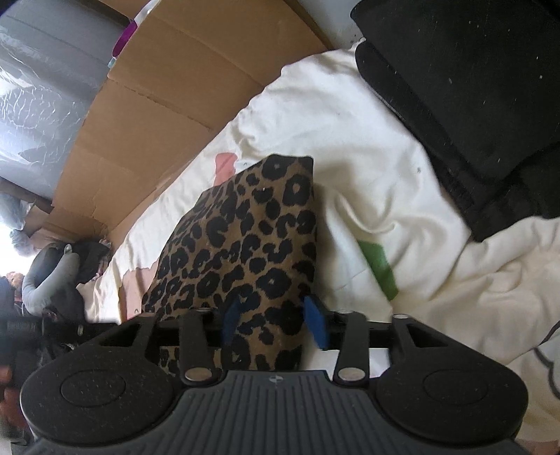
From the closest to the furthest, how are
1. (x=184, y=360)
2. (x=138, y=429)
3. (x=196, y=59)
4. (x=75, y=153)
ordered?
1. (x=138, y=429)
2. (x=184, y=360)
3. (x=196, y=59)
4. (x=75, y=153)

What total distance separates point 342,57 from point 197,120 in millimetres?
238

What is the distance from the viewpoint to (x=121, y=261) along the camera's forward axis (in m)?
0.47

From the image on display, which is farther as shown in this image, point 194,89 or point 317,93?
point 194,89

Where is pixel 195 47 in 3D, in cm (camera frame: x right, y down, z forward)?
(-10.5, -23.6, 24.1)

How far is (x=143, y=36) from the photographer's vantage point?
0.671 feet

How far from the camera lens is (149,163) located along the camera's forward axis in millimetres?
445

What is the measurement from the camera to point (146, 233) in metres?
0.43

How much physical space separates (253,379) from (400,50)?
0.25 meters

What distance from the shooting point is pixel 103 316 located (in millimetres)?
479

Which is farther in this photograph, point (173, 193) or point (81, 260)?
point (81, 260)

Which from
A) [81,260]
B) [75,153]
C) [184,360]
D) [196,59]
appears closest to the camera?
[184,360]

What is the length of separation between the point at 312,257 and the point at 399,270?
0.197ft

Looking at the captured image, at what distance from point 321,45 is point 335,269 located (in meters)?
0.28

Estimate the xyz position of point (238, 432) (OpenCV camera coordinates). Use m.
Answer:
(-0.008, 0.037, 0.039)

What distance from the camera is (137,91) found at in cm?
28.5

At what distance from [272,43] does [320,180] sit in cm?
20.0

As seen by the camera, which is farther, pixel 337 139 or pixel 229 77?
pixel 229 77

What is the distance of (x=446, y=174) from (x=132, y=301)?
1.526 feet

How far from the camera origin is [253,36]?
24.2 cm

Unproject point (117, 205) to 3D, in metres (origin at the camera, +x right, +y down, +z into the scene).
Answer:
(-0.420, -0.088, 0.565)

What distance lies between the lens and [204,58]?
260 mm

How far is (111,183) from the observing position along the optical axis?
486 millimetres
